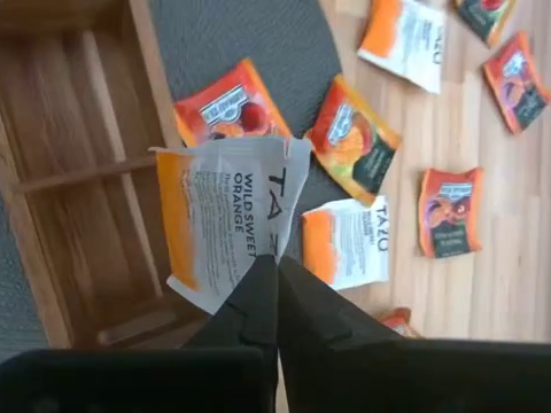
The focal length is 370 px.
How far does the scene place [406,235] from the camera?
312 millimetres

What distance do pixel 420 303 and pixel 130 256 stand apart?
0.789 feet

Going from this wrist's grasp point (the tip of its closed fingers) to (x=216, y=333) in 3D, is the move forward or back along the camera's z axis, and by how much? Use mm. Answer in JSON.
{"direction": "back", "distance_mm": 48}

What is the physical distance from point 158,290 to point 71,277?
0.156ft

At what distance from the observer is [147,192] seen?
20.4cm

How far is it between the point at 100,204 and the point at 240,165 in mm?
117

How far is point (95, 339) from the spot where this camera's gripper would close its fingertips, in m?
0.110

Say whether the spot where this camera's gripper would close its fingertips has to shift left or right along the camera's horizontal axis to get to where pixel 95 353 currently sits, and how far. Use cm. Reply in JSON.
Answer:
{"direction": "left", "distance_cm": 1.6}

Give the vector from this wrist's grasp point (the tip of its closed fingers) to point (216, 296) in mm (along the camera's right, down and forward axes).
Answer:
(-20, 13, 19)

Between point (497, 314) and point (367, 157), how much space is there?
8.52 inches

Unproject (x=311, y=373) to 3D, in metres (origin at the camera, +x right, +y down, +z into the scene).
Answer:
(0.007, 0.031, 0.070)

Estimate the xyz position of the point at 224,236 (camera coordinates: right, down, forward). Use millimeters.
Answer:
(-17, 10, 122)

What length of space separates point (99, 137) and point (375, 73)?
0.686ft

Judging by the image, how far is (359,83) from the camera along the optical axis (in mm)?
286

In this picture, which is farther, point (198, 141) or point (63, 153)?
point (198, 141)

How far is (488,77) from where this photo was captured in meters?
0.348

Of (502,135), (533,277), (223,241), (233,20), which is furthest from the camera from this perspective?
(533,277)

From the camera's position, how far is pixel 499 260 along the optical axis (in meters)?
0.368

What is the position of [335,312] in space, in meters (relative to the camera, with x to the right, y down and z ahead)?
(0.011, 0.020, 0.072)

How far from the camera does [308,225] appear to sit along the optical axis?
256 millimetres

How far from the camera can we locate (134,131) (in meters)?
0.200

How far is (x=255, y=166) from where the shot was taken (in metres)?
0.112

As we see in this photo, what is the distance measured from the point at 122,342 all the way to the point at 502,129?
0.369 meters

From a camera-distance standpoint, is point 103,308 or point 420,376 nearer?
point 420,376

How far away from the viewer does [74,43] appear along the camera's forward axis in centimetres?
18.4

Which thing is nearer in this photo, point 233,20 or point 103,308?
point 103,308

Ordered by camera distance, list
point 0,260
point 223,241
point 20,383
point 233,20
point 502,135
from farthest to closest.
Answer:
point 502,135, point 233,20, point 0,260, point 223,241, point 20,383
